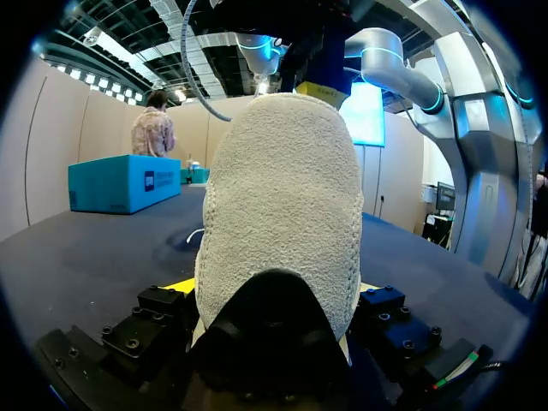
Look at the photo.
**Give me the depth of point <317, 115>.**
62 mm

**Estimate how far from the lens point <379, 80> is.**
312 mm

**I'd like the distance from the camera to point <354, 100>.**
1364 mm

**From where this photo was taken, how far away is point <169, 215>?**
359 mm

